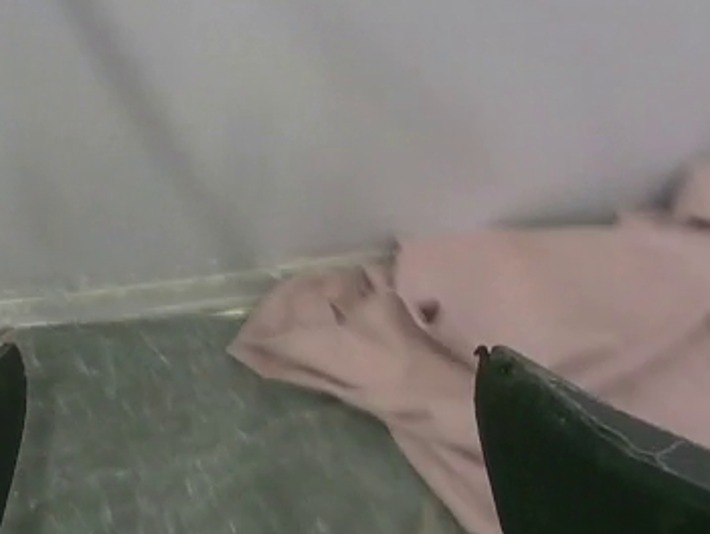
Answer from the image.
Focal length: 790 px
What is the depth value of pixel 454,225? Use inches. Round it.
about 19 in
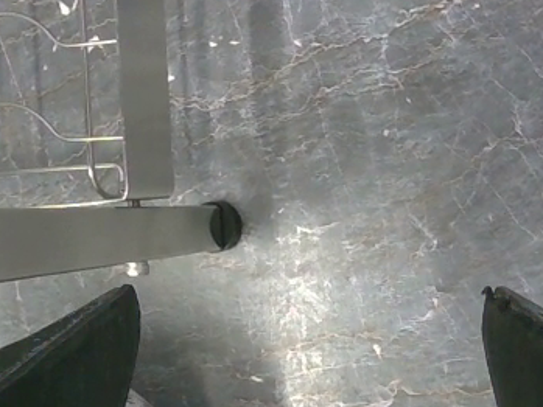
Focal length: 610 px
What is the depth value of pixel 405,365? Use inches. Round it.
about 10 in
